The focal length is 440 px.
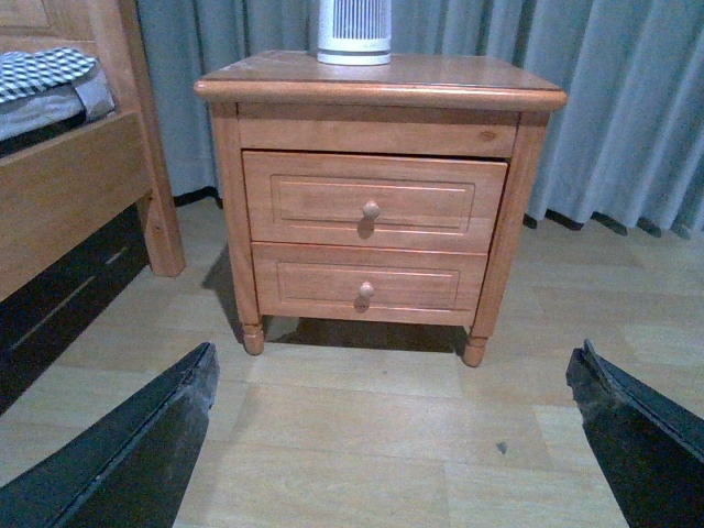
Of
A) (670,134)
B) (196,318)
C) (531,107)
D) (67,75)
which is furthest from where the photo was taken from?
(670,134)

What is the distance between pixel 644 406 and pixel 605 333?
3.040 ft

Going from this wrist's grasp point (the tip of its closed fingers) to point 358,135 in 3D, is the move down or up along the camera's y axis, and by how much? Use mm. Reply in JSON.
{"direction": "up", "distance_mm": 198}

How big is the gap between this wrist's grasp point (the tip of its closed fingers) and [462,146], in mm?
525

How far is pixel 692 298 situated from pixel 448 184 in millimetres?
768

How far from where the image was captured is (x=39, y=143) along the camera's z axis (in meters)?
0.622

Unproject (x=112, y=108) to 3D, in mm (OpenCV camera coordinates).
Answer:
(-432, -293, 787)

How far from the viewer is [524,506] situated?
573 mm

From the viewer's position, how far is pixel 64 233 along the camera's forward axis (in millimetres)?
644

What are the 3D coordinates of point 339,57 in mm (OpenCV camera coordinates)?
(-18, -318, 654)

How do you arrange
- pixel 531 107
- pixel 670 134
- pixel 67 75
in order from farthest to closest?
pixel 670 134 > pixel 67 75 > pixel 531 107

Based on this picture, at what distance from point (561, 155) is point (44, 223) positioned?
1187mm

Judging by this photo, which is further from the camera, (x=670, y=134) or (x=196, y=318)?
(x=670, y=134)

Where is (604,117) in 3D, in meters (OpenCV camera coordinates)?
(0.649, -0.393, 1.117)

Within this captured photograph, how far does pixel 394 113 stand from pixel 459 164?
0.363 ft

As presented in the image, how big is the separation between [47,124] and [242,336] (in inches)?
18.32

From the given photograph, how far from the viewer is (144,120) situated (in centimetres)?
82.3

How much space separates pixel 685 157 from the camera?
116.4 centimetres

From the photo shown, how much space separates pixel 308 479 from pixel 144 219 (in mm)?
640

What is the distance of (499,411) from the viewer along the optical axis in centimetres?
70.4

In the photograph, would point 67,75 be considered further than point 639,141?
No

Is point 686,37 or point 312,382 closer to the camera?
point 312,382

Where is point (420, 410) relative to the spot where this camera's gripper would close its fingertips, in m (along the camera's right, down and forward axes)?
(0.102, 0.205, 0.605)

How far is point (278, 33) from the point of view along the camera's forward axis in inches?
38.97

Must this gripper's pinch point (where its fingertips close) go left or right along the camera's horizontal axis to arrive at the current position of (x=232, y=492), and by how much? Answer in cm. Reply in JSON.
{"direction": "left", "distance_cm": 16.8}

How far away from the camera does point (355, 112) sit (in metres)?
0.559

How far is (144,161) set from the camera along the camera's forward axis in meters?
0.834
